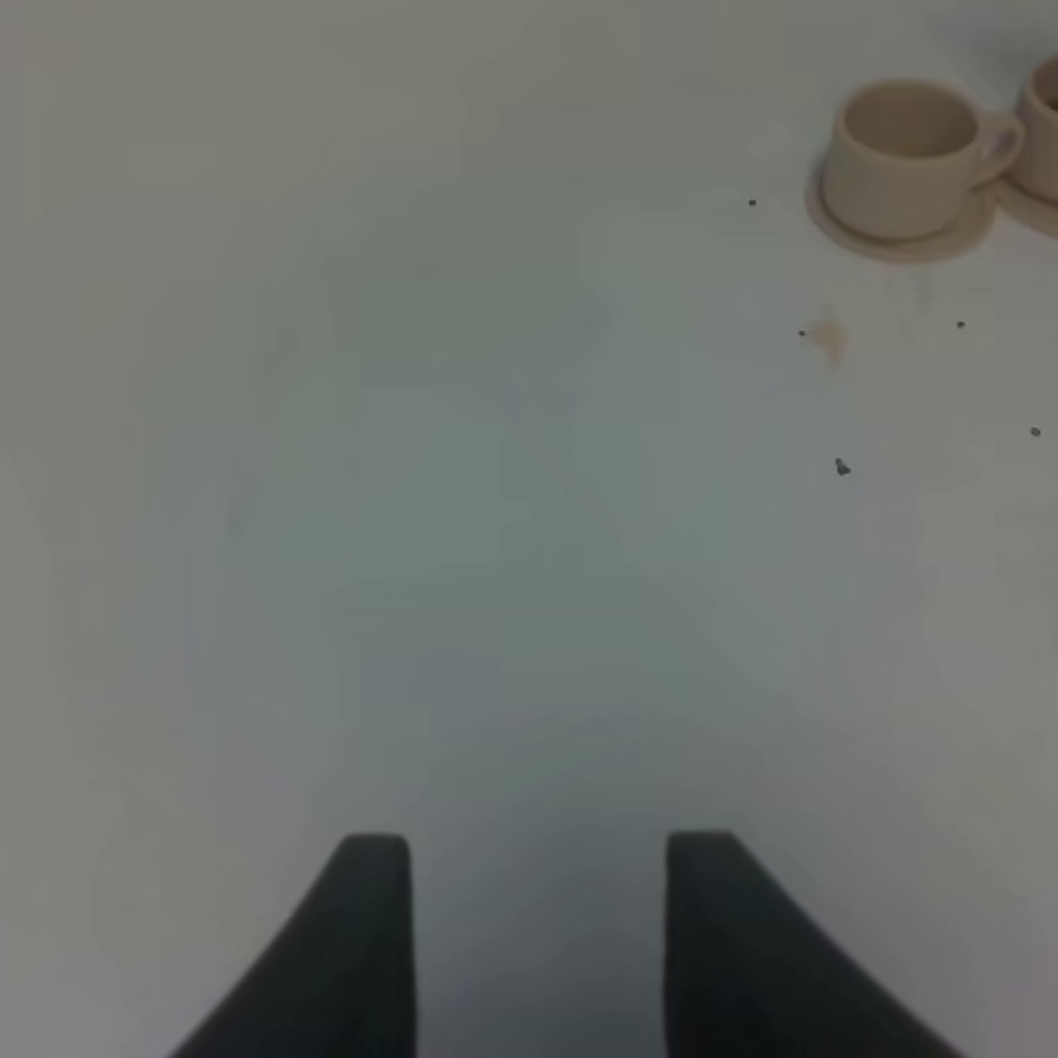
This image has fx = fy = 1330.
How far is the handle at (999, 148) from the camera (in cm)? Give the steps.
Physical size ≈ 2.2 cm
Endpoints: (997, 177), (1003, 116)
Size in pixels = sqrt((1003 - 997)^2 + (177 - 116)^2) = 61 px
Distance from the camera = focal length * physical size / size in pixels = 1330 * 2.2 / 61 = 48.0 cm
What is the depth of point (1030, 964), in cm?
34.7
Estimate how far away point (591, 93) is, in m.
0.576
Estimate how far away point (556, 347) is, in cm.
48.9
